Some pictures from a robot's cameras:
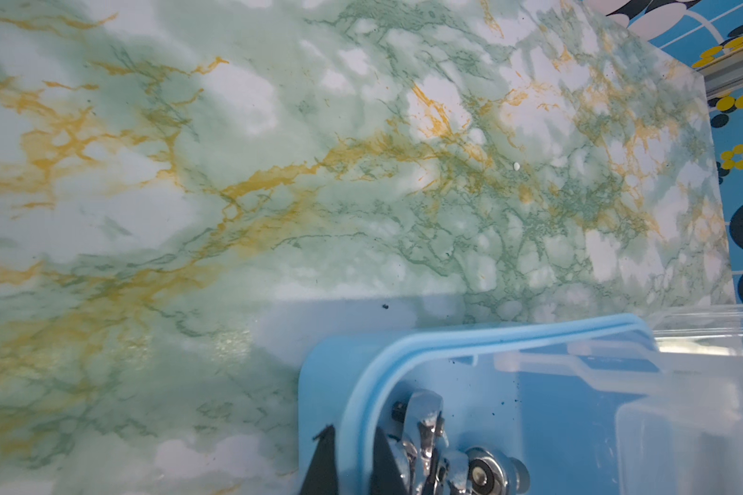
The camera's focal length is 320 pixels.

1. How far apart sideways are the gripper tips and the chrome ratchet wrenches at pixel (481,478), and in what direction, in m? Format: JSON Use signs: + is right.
{"right_m": 0.063}
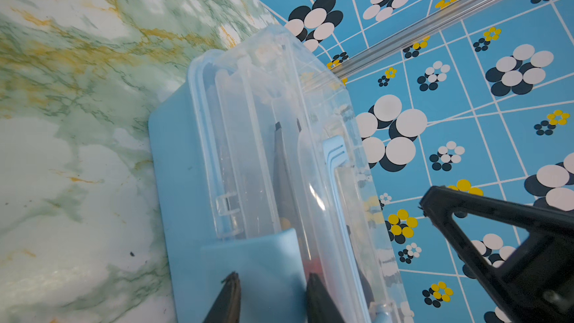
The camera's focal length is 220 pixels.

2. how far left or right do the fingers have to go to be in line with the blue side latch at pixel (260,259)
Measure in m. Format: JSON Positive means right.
{"right_m": -0.004}
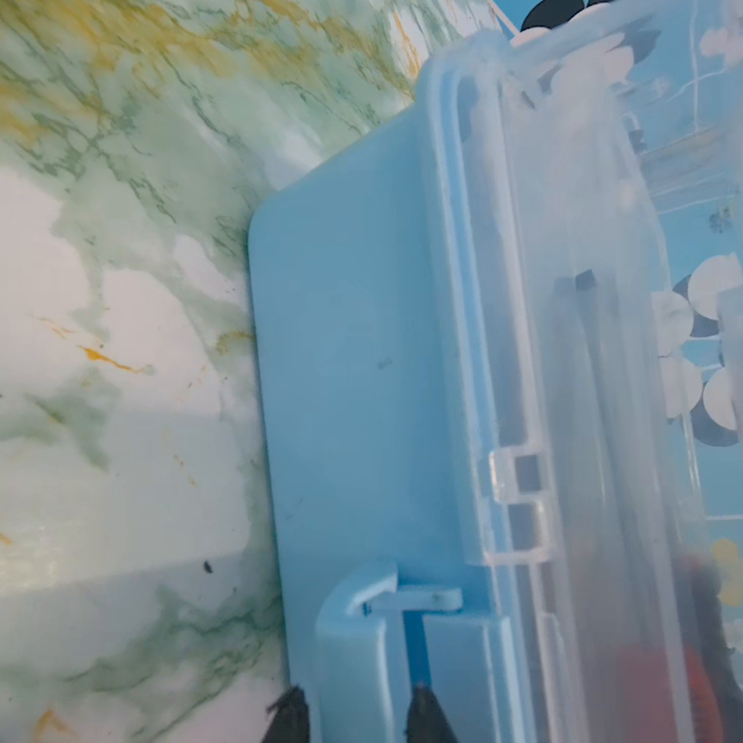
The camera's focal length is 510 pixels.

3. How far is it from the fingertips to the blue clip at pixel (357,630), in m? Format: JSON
{"answer_m": 0.017}
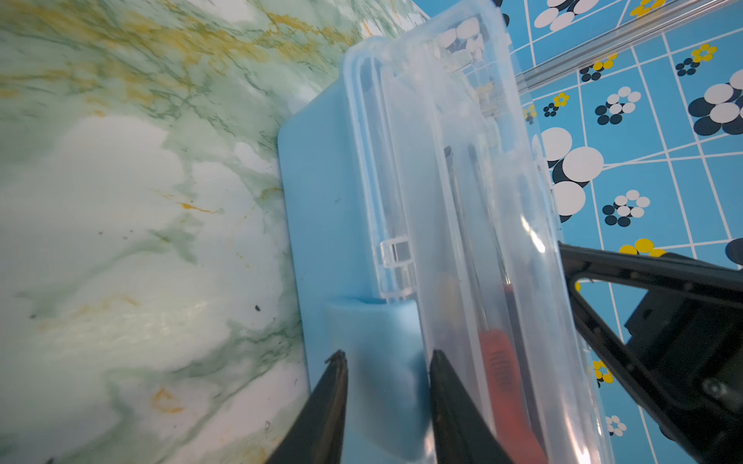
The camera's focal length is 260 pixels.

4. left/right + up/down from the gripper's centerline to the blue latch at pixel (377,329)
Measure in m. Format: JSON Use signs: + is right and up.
{"right_m": -0.003, "up_m": 0.012}
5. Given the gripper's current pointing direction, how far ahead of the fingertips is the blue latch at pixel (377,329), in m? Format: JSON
{"answer_m": 0.005}
